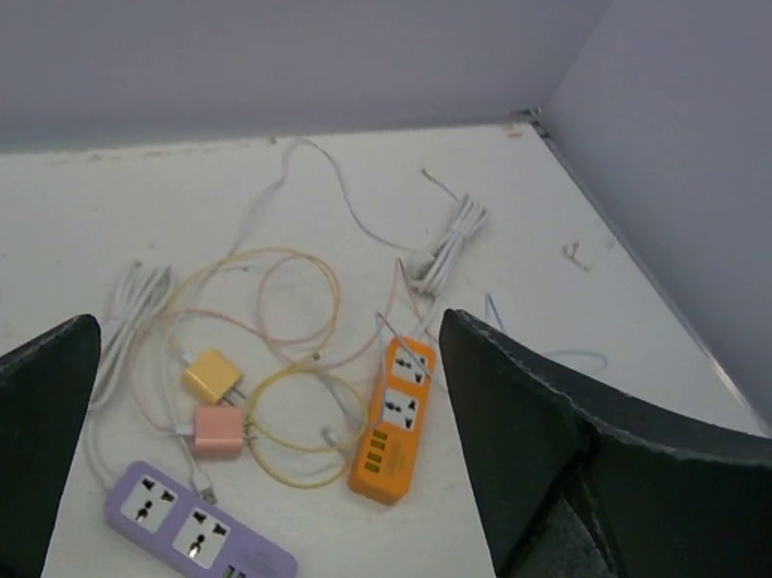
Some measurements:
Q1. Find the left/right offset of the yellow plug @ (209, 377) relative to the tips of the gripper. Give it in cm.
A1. 7.8 cm to the left.

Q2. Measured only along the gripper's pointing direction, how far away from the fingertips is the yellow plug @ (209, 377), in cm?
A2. Roughly 17.4 cm.

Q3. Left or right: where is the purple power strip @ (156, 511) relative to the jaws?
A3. Left.

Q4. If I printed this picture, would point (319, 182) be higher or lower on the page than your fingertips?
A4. Higher.

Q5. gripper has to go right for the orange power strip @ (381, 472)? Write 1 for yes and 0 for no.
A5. 1

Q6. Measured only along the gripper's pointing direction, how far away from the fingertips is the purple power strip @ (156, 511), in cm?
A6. Roughly 5.5 cm.

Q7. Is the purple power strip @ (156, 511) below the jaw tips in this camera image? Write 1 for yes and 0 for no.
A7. 1.

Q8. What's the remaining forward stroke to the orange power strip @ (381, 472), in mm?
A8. Roughly 96 mm.

